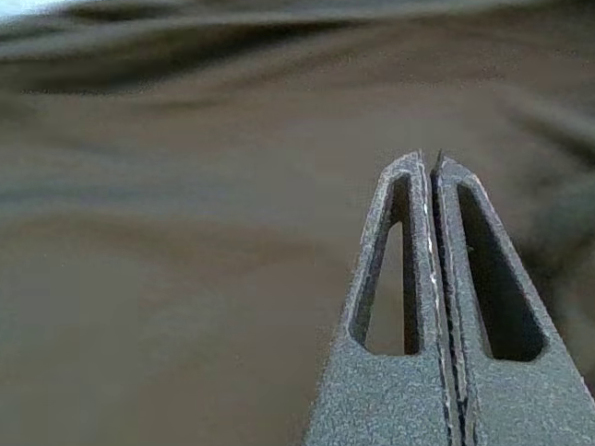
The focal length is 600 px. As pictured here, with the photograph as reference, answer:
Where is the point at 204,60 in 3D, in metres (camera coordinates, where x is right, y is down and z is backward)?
(-0.031, -0.056, -0.209)

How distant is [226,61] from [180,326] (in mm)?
91

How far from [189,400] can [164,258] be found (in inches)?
1.78

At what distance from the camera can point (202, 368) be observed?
0.198 m

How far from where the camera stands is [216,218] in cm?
20.4

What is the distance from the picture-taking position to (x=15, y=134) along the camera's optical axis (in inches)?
7.56

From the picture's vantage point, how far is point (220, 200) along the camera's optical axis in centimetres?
20.5

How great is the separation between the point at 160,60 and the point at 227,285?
0.078 meters

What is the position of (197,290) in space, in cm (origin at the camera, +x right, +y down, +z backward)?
(-3.1, 2.1, -20.0)

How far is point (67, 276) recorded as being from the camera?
0.192m

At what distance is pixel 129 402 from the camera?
19.4 cm

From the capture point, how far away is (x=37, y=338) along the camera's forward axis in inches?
7.50

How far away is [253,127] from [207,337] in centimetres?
7.2

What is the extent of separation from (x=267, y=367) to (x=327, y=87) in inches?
3.94

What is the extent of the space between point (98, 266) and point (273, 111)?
0.077 meters

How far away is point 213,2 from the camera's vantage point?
0.208 m

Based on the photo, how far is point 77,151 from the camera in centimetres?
19.4

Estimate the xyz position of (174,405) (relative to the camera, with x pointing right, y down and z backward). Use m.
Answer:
(-0.037, 0.057, -0.196)
